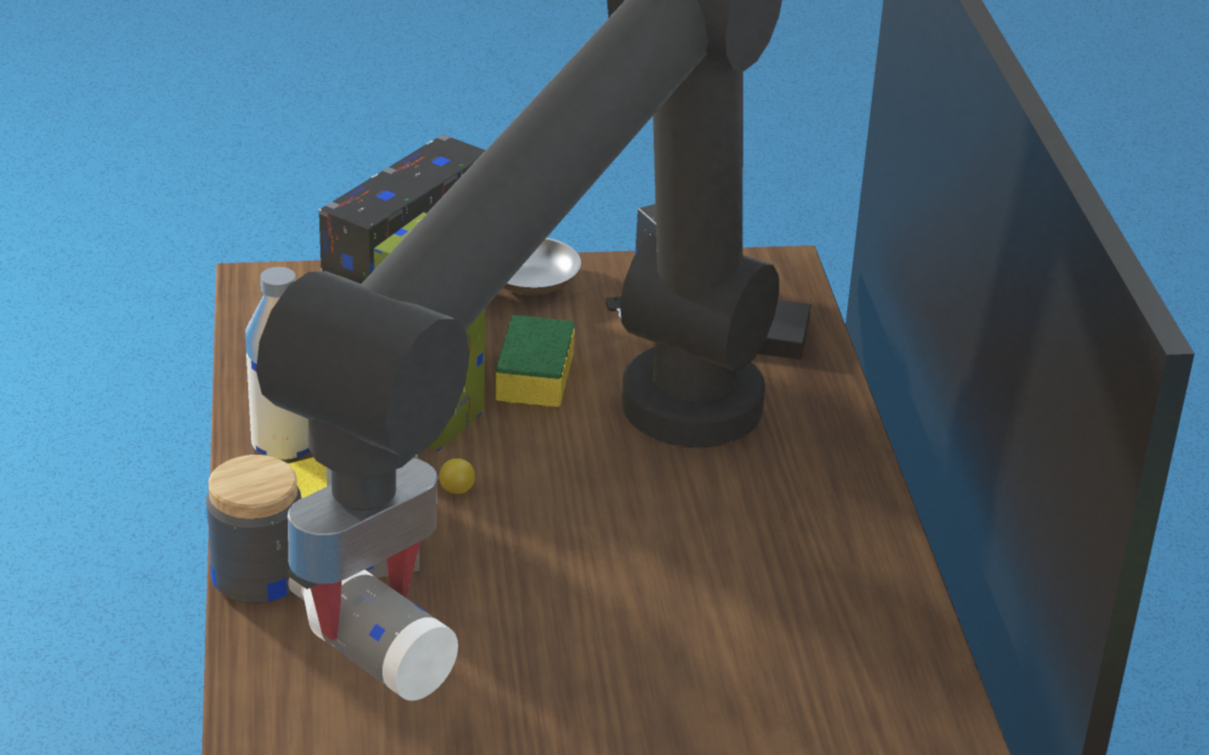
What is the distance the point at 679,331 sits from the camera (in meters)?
2.09

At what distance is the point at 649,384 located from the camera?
7.082 feet

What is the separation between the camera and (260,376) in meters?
1.62

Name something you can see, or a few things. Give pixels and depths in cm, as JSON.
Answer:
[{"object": "jar", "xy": [250, 527], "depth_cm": 187.6}, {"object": "bottle", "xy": [388, 636], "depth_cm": 169.4}]

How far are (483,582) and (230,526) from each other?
22.5 centimetres

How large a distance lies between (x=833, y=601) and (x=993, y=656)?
0.16 m

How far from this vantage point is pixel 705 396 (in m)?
2.14

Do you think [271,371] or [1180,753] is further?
[1180,753]

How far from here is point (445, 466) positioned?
2.05 metres

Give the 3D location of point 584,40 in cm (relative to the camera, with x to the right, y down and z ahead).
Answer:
(-4.0, -65.7, 448.2)

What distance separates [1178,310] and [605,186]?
0.99 metres

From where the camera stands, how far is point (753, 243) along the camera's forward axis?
3.87 metres

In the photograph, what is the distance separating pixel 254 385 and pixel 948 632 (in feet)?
2.11

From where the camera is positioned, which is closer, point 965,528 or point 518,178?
point 518,178

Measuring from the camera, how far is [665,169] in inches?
78.36

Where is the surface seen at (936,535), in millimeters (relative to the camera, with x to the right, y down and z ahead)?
(315, 150, 2185)

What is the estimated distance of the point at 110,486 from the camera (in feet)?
10.63

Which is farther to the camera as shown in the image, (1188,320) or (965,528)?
(1188,320)
